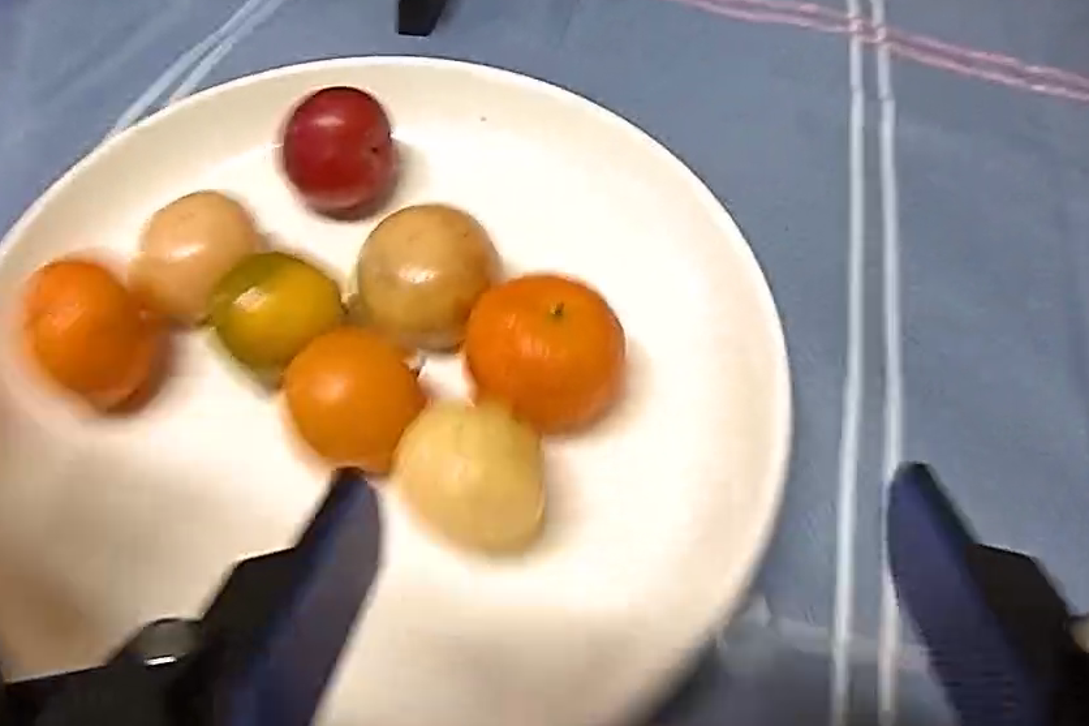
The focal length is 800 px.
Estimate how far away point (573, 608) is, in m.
0.19
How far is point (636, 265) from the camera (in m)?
0.25
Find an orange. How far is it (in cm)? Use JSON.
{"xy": [543, 349], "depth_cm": 20.5}
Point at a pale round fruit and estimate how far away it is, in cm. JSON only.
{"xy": [470, 479], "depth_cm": 17.8}
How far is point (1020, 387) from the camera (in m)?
0.24
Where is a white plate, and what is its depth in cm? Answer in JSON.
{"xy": [478, 679], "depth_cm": 17.2}
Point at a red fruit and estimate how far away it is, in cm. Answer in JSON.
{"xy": [334, 144], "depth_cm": 24.8}
